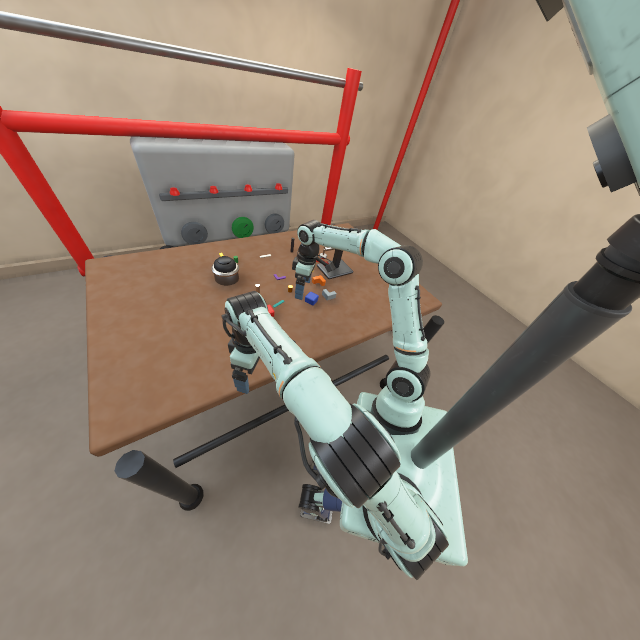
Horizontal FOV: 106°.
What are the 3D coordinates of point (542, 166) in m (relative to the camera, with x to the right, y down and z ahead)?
(1.971, -1.360, 2.138)

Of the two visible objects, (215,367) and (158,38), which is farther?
(158,38)

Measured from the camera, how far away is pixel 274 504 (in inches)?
49.15

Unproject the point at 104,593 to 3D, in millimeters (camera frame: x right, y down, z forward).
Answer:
(-870, 1104, 974)

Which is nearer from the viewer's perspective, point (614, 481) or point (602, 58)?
point (602, 58)

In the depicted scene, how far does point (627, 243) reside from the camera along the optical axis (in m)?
0.20

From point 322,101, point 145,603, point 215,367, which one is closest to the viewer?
point 215,367

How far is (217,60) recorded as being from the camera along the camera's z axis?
114.9 cm

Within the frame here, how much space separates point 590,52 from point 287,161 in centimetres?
160.2

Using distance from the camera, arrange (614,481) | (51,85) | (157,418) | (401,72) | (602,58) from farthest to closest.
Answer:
(401,72), (614,481), (51,85), (157,418), (602,58)

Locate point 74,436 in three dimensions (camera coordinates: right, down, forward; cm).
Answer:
(-132.5, 62.9, 130.2)

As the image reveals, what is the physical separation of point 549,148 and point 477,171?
0.58m

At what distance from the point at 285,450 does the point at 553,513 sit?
1633mm

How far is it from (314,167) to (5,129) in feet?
7.39

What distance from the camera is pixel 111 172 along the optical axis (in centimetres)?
184.3

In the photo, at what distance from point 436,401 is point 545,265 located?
179.4 cm

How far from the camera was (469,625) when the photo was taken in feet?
3.54

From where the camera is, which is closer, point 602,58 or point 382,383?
point 602,58

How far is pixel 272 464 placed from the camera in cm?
136.5

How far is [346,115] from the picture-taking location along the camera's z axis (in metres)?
1.58

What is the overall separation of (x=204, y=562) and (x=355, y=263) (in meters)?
1.62

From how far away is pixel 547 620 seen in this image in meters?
1.13

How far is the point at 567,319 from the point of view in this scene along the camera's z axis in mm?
253
